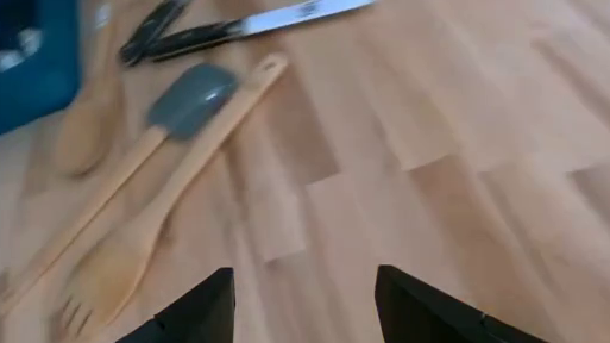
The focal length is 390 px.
Suppose the picture is rotated 360 degrees. Which side of the gripper would the labelled wooden handle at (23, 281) then be on, left or right?

Left

Dragging the labelled wooden handle to the left in the image: away from the centre or toward the centre?

Away from the centre

